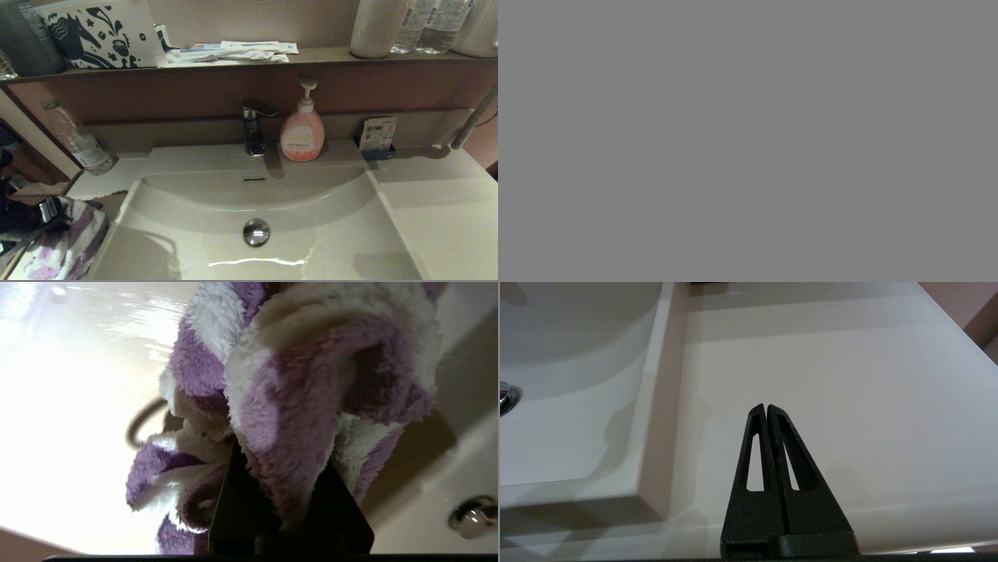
I'd like to know the distance between the point at <457, 299> and the point at <125, 400>. Measure in inches.
approx. 8.1 inches
In this photo, does the point at <49, 441> lie less than 10 inches from the point the shot was taken from?
yes
distance camera the point at <80, 334>
Measure in inches.
approx. 5.7 inches
The point at <457, 299> — depth (inches)?
approx. 5.5 inches
is the point at <125, 400> further away than 9.7 inches from cam
no
In the actual world, the point at <49, 441> is how far from the point at <80, 334> (inches)?
approx. 3.0 inches
How much distance lies between the point at <97, 312> and the point at <12, 329>, point to point (inches)?
approx. 1.9 inches
